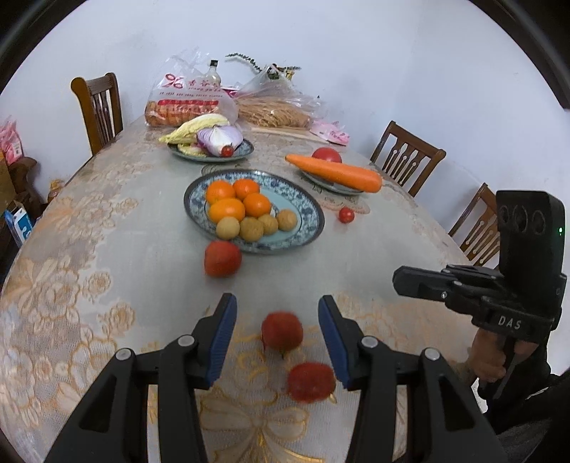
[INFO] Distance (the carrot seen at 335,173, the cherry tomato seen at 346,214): 0.101 meters
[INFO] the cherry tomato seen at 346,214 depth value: 0.303 meters
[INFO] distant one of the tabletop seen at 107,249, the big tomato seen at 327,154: the big tomato
